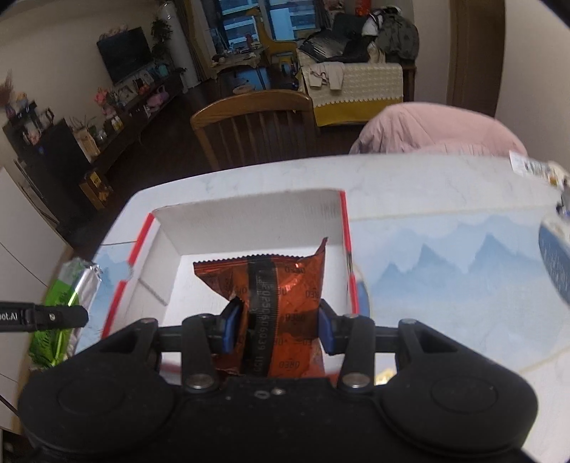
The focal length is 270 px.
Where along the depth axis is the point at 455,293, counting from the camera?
30.3 cm
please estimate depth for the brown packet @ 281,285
12.8 cm
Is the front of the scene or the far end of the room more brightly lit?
The front of the scene is brighter, while the far end of the room is darker.
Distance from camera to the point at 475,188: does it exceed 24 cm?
yes
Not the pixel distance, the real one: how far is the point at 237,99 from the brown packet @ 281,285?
88.9 cm
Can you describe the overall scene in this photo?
Black gripper fingers are around or just in front of a shiny orange-brown packet, with an open white box with red edges behind it on a table. The table has a white and pale blue covering with a mountain-like pattern. Behind it is a room with a wooden chair, dark furniture along the left wall and a screen mounted above it.
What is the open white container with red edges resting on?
It is resting on a table with a white and pale blue covering.
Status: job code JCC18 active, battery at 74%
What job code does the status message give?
JCC18
